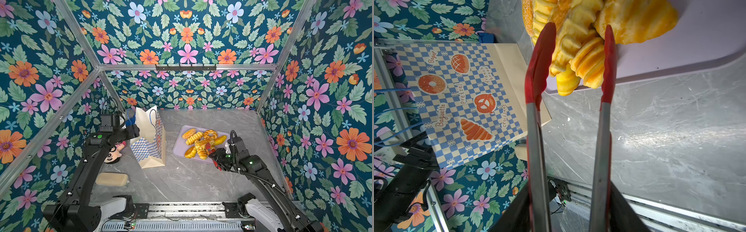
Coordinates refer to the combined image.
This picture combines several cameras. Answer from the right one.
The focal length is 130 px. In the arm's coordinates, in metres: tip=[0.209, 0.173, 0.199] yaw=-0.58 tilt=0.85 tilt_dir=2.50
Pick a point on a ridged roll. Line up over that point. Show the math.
Ridged roll: at (588, 60)
Where the gripper would land: (655, 112)
Gap right in the image ≈ -0.091 m
Gap up in the image ≈ 0.071 m
Image right, in the arm's axes = (cos(yaw), sin(yaw)) = (cos(-0.58), sin(-0.58)) = (0.836, -0.548)
Image up, in the arm's axes = (-sin(yaw), cos(yaw)) = (0.548, 0.836)
Move = gap right × image right + gap up × image up = -0.091 × (0.836, -0.548) + 0.071 × (0.548, 0.836) = (-0.037, 0.109) m
Target = tip + move = (0.209, 0.173) + (-0.037, 0.109) = (0.172, 0.282) m
Length of the move = √((-0.037)² + 0.109²) = 0.115 m
Lined up before moving (within 0.02 m)? 0.115 ≥ 0.02, so no
